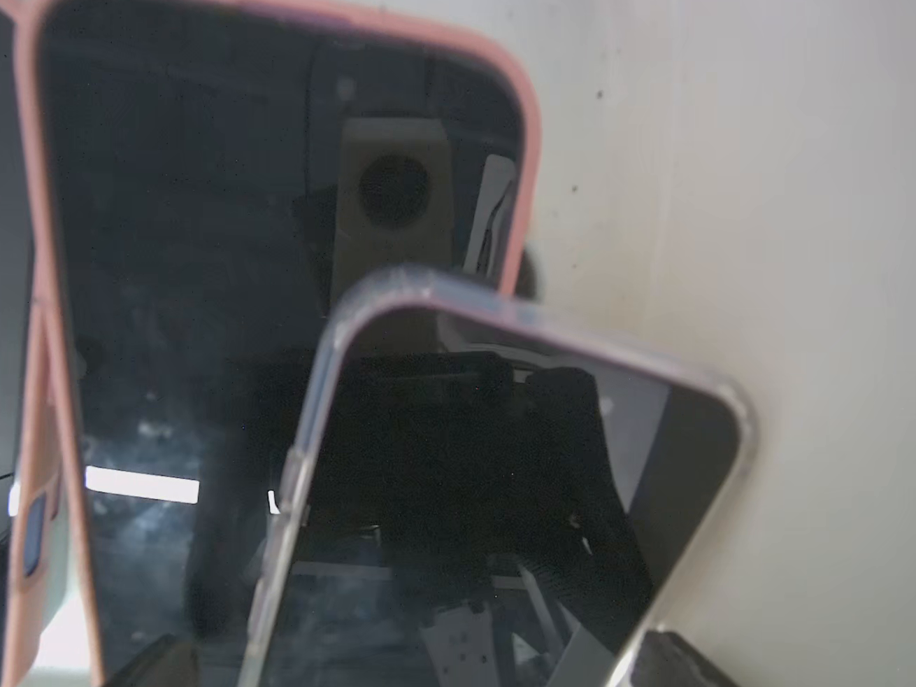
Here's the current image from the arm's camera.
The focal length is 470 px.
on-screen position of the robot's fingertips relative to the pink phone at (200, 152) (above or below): Below.
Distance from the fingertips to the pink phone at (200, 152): 94 millimeters.
